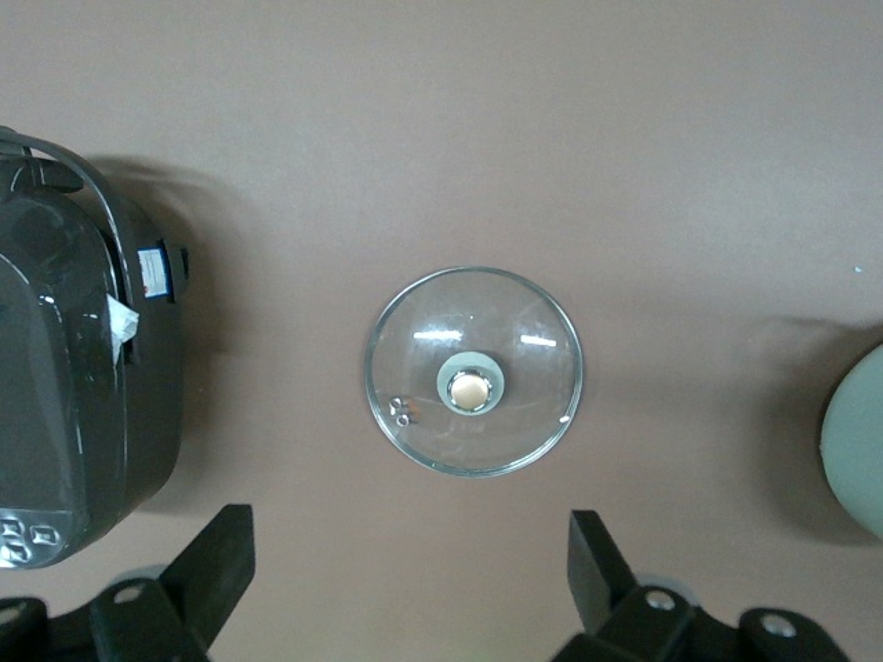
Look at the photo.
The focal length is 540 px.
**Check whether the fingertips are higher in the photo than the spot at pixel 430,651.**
yes

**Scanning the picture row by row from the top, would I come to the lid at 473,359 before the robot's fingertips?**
yes

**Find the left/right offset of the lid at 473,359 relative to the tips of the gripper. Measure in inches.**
1.5 inches right

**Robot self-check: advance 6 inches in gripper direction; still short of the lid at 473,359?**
yes

